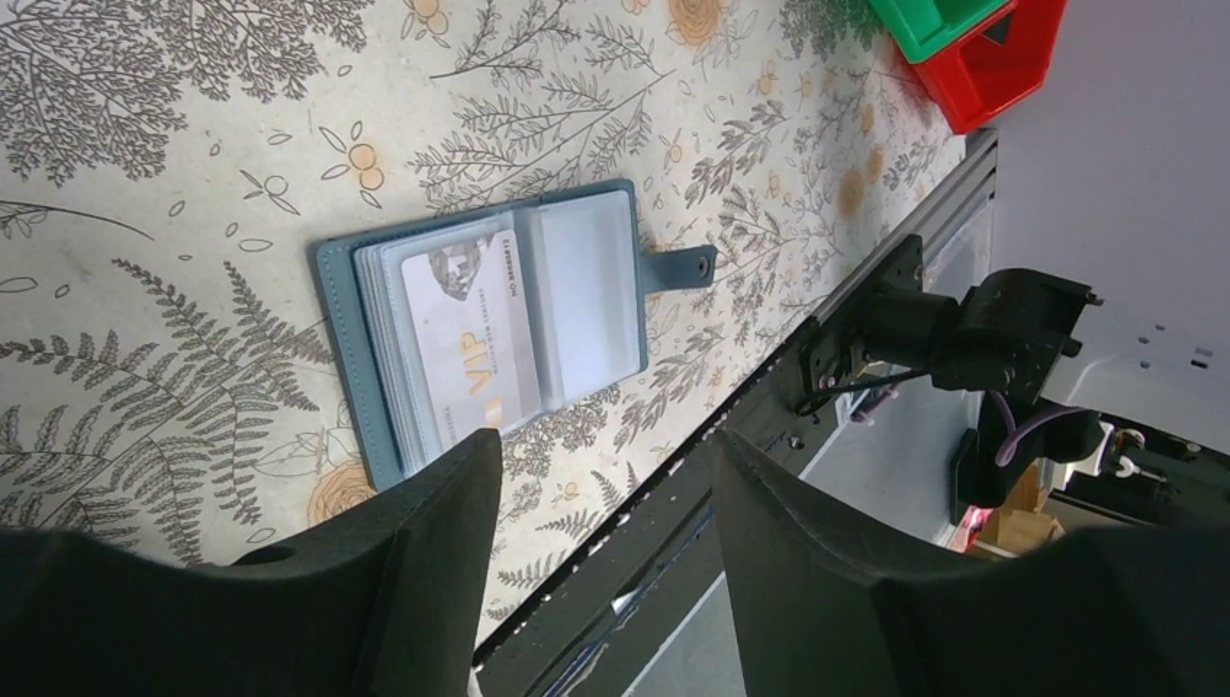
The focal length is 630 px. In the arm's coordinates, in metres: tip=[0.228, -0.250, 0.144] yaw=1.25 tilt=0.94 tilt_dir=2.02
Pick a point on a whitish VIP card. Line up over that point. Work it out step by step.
Whitish VIP card: at (463, 279)
Spot straight below the gripper: (383, 341)
Offset right in the image: about 0.034 m
Offset up in the image: about 0.020 m
Image right, in the arm's axes = (cos(yaw), sin(yaw)) = (cos(1.25), sin(1.25)) = (0.315, 0.949)
Image up, in the arm's axes = (-sin(yaw), cos(yaw)) = (-0.949, 0.315)
Move = offset right * image right + offset up * image up = 0.034 * (0.315, 0.949) + 0.020 * (-0.949, 0.315) = (-0.008, 0.039) m
Target = tip + move = (0.228, -0.250) + (-0.008, 0.039) = (0.220, -0.211) m
Length of the move = sqrt((-0.008)^2 + 0.039^2) = 0.040 m
Lined up to begin with (within 0.02 m)? 0.040 >= 0.02, so no
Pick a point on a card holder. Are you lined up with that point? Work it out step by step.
Card holder: at (586, 279)
Spot straight below the gripper: (383, 341)
Offset right in the image: about 0.099 m
Offset up in the image: about 0.013 m
Image right, in the arm's axes = (cos(yaw), sin(yaw)) = (cos(1.25), sin(1.25)) = (0.315, 0.949)
Image up, in the arm's axes = (-sin(yaw), cos(yaw)) = (-0.949, 0.315)
Move = offset right * image right + offset up * image up = 0.099 * (0.315, 0.949) + 0.013 * (-0.949, 0.315) = (0.019, 0.098) m
Target = tip + move = (0.228, -0.250) + (0.019, 0.098) = (0.247, -0.152) m
Length of the move = sqrt(0.019^2 + 0.098^2) = 0.100 m
Lined up (within 0.02 m)? 0.100 >= 0.02, so no
